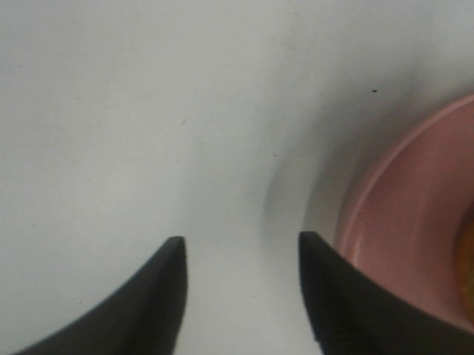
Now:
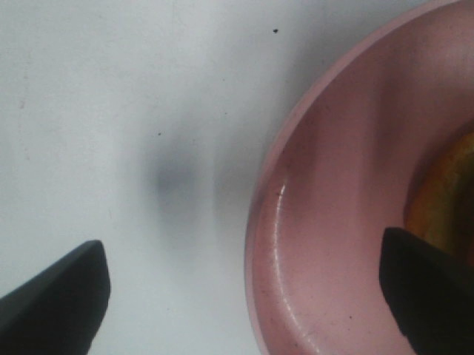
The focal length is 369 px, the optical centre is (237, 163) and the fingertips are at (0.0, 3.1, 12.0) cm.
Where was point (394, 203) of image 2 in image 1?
[445, 241]
